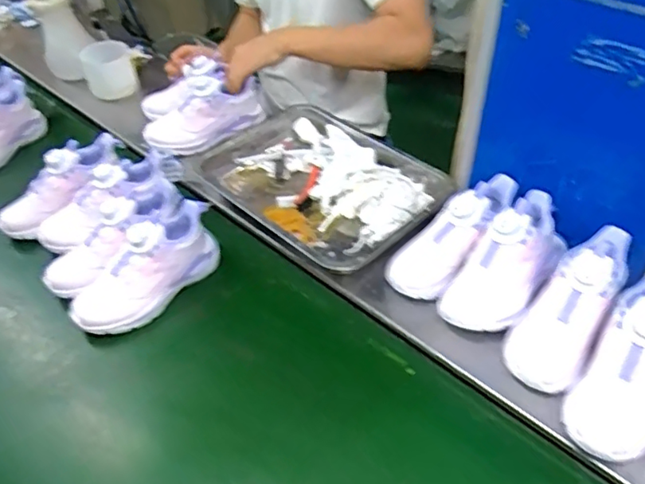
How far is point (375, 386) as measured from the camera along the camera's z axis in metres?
0.706

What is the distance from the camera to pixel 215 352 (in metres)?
0.744

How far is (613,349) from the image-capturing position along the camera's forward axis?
59.9 cm

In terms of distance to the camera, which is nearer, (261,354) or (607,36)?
(607,36)

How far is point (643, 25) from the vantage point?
0.555 m

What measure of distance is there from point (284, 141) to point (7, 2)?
1.103 meters

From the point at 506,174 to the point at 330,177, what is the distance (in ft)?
0.907

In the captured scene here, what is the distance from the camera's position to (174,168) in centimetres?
94.9

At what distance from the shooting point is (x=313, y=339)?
0.743 meters

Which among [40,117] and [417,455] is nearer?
[417,455]

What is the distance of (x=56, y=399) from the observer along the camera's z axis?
710 millimetres

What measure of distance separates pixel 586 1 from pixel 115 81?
92.2 centimetres

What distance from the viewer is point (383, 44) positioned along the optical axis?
0.939 m

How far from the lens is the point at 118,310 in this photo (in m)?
0.762

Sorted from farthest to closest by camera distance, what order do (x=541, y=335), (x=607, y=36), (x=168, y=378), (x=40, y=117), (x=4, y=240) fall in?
(x=40, y=117), (x=4, y=240), (x=168, y=378), (x=541, y=335), (x=607, y=36)

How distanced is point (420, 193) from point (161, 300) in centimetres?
41.2

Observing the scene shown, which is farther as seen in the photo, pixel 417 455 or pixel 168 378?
pixel 168 378

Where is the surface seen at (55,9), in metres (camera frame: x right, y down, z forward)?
(-0.558, -0.487, 1.175)

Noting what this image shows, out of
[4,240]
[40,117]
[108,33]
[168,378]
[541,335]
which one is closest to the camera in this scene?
[541,335]

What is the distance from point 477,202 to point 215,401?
41.7 centimetres

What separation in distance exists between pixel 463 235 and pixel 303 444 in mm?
330

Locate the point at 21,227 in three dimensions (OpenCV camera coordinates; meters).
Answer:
(-0.492, -0.024, 0.918)

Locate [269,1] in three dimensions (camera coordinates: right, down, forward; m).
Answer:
(-0.104, -0.474, 1.106)
